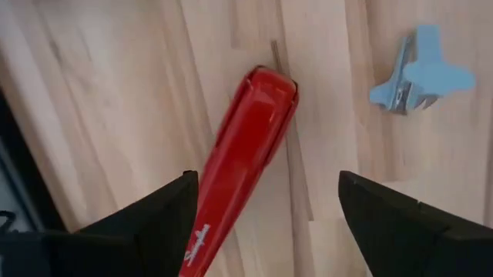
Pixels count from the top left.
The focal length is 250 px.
Reading the picture downward from its upper edge, which comes last, the red stapler at <240, 157> or the blue staple remover at <420, 73>?
the red stapler
After mirroring the image horizontally, which of the two has the smaller x coordinate, the red stapler at <240, 157> or the blue staple remover at <420, 73>?
the blue staple remover
Suppose the image is a map with north at the top. Is the red stapler at <240, 157> north of the blue staple remover at <420, 73>?
no
After mirroring the image left-to-right, would the blue staple remover at <420, 73> sit to the left or right of the red stapler at <240, 157>?
left
